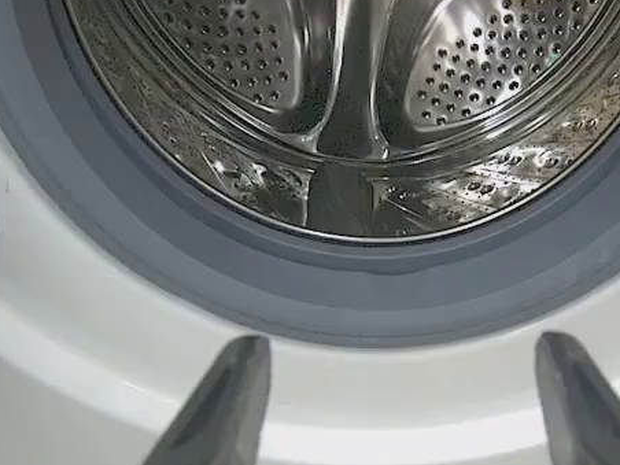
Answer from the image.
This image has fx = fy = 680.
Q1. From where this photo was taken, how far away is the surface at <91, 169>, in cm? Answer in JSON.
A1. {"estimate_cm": 32.4}

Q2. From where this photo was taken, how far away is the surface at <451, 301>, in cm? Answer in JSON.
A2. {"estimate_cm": 35.5}

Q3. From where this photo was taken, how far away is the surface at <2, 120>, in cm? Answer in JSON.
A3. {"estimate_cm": 31.3}

